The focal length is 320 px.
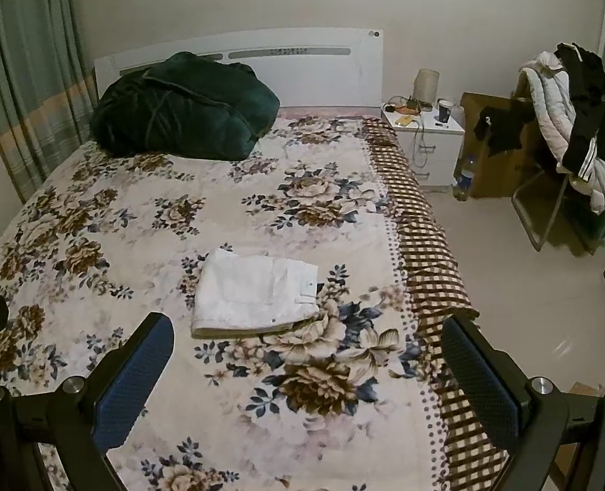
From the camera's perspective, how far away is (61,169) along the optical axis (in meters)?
1.27

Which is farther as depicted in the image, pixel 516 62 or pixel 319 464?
pixel 516 62

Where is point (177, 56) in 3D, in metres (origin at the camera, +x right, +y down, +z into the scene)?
(-0.650, -0.962, 1.355)

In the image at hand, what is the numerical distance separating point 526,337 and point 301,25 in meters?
1.99

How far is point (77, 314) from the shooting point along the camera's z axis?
72.4cm

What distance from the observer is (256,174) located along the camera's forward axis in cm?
119.9

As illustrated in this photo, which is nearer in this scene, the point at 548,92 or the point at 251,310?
the point at 251,310

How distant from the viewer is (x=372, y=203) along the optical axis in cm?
104.7

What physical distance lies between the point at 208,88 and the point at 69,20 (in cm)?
116.7

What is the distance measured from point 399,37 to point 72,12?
2.04 meters

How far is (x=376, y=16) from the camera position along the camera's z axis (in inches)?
56.50

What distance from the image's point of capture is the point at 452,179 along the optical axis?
185.1cm

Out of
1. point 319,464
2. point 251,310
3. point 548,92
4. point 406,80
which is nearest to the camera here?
point 319,464

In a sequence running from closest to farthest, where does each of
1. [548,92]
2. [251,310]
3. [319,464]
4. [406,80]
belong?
[319,464] < [251,310] < [548,92] < [406,80]

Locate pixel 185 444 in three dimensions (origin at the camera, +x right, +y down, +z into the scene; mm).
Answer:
(-238, 412, 536)

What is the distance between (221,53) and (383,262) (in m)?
1.49

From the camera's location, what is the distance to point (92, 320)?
71.7cm

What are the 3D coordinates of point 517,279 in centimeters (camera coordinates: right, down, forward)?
(113.5, 20.2, 142.6)

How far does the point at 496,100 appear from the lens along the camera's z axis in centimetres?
173.5

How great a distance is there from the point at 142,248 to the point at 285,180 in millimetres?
560

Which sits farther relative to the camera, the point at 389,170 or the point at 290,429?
the point at 389,170

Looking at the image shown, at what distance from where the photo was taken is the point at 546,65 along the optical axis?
1144 millimetres

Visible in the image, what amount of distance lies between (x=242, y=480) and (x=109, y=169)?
1328 mm
